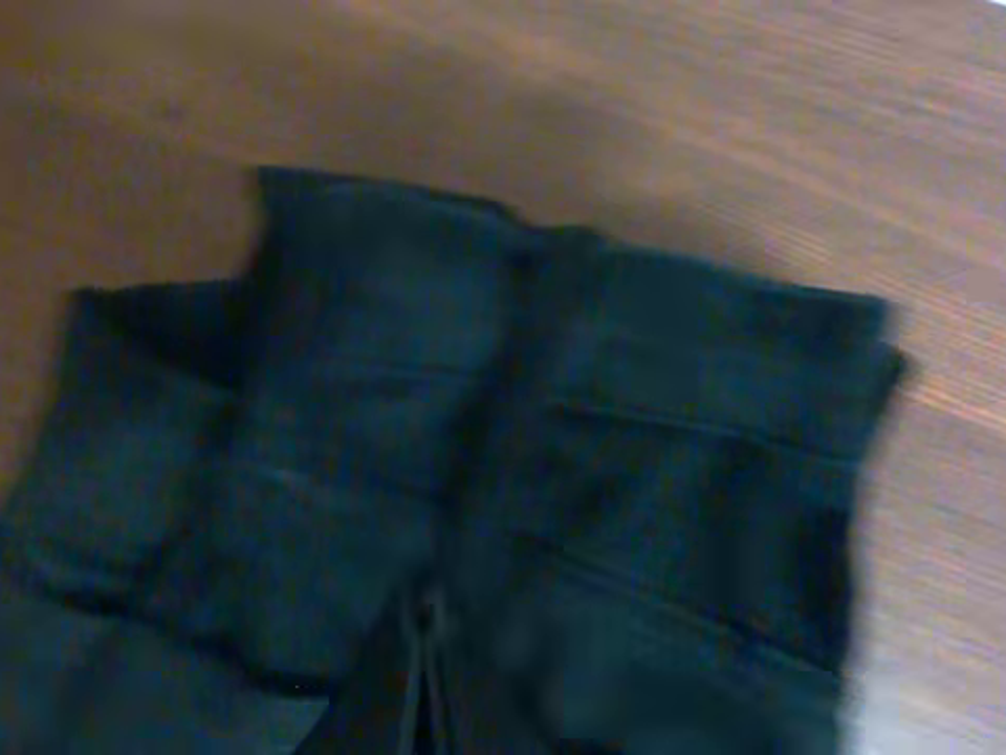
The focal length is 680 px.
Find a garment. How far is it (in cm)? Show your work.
Pixel: (426, 512)
Endpoints: (29, 460), (859, 465)
Size in pixels = sqrt((859 - 29)**2 + (465 - 460)**2) = 830 px
True size ~ 28.2 cm
Distance = focal length * true size / size in pixels = 680 * 28.2 / 830 = 23.1 cm
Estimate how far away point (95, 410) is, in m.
0.231
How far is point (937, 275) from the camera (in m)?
0.238
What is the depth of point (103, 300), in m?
0.235
